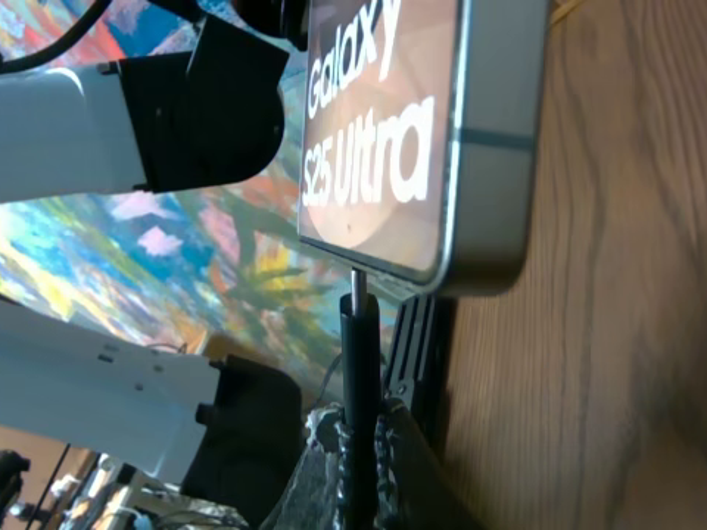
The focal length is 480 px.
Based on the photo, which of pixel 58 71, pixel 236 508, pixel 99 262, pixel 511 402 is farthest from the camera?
pixel 99 262

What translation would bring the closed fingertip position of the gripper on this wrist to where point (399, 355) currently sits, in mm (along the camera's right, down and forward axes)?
(43, 49, 345)

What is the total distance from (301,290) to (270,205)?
0.295 m

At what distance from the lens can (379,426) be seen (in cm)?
8.5

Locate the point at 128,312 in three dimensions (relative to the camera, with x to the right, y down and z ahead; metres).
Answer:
(-0.762, 0.162, 1.611)

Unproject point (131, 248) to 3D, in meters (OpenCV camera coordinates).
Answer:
(-0.606, -0.047, 1.299)

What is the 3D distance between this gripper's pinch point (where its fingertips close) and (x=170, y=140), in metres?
0.155

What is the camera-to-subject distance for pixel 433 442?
1.226ft

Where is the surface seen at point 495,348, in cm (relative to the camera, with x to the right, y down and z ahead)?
(11.0, 6.4, 37.0)

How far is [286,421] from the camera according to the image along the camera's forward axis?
0.310 metres

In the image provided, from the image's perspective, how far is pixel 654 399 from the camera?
9.62 inches

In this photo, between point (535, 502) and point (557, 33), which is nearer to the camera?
point (535, 502)

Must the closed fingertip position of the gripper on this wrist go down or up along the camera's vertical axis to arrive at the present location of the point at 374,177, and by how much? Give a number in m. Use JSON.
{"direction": "up", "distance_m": 0.045}

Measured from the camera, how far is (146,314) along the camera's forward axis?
1.584 meters

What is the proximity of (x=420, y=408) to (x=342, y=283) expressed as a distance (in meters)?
0.794

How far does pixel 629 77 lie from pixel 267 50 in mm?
349

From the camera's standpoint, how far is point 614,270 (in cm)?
30.9

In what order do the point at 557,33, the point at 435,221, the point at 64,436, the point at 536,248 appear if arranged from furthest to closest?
the point at 557,33
the point at 536,248
the point at 64,436
the point at 435,221

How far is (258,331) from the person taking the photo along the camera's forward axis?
1464 millimetres

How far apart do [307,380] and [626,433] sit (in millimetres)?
1438

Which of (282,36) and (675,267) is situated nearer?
(282,36)

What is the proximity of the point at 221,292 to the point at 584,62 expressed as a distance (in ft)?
3.611

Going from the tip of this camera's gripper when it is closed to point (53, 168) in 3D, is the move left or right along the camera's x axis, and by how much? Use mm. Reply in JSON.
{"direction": "left", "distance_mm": 127}

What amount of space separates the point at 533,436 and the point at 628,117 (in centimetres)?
26.0

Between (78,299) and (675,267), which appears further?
(78,299)

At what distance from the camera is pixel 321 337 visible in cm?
138.1

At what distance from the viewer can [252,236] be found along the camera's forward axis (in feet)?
3.674
